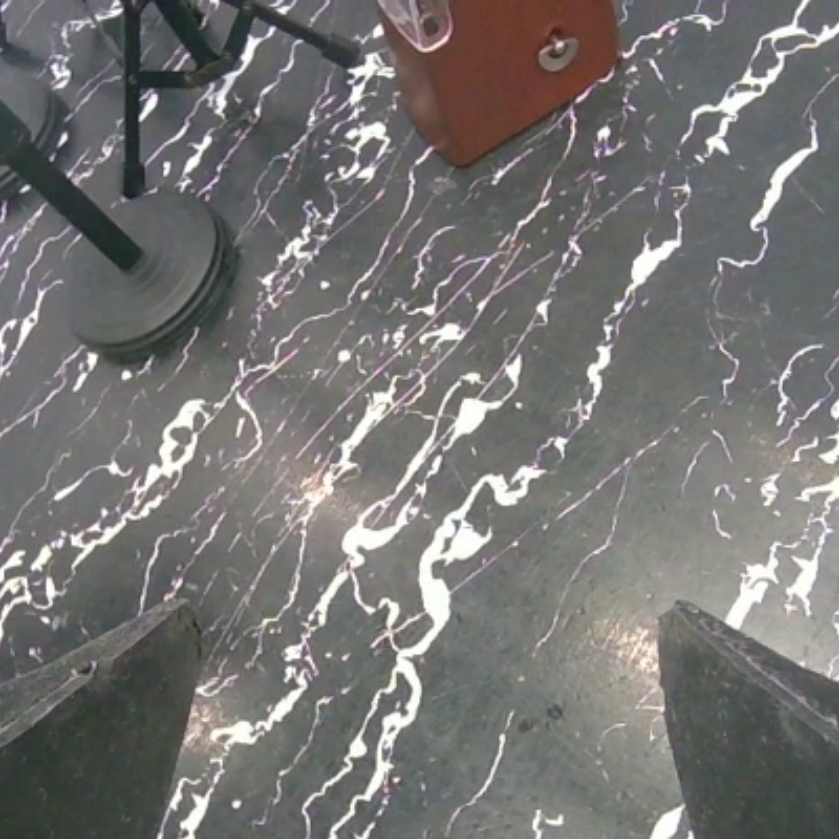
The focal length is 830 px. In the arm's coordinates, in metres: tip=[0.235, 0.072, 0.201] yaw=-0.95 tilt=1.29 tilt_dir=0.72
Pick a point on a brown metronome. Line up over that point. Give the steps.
Brown metronome: at (485, 68)
Going straight down, the gripper lands at: (585, 751)
Error right in the picture ≈ -0.019 m
Error up in the picture ≈ 0.315 m
Picture right, in the arm's axes = (cos(yaw), sin(yaw)) = (cos(-0.95), sin(-0.95)) = (0.582, -0.813)
Picture up, in the arm's axes = (-sin(yaw), cos(yaw)) = (0.813, 0.582)
Move = error right × picture right + error up × picture up = -0.019 × (0.582, -0.813) + 0.315 × (0.813, 0.582) = (0.245, 0.199) m
Target = tip + move = (0.235, 0.072) + (0.245, 0.199) = (0.480, 0.271) m
Distance to move = √(0.245² + 0.199²) = 0.316 m
Already lined up (within 0.02 m)? 0.316 ≥ 0.02, so no
